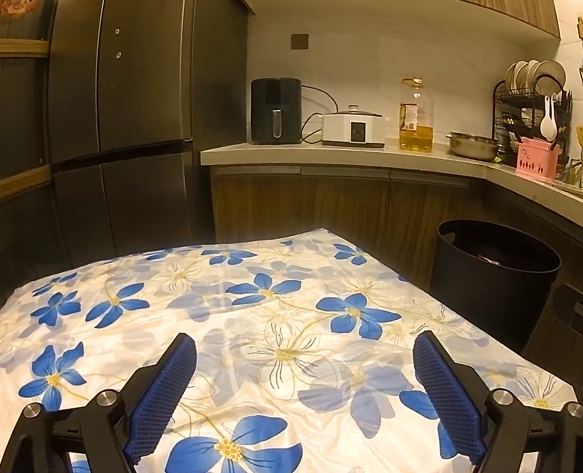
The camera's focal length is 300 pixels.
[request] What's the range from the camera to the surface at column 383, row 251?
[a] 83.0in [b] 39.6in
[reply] [b] 39.6in
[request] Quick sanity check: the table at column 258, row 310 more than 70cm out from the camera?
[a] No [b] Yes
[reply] [a] No
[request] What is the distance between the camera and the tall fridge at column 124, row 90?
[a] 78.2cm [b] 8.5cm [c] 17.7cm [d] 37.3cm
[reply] [a] 78.2cm
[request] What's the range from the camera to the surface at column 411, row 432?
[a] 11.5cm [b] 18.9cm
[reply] [b] 18.9cm
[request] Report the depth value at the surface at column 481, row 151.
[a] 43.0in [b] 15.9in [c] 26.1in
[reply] [a] 43.0in
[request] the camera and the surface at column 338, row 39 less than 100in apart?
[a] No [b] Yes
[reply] [b] Yes
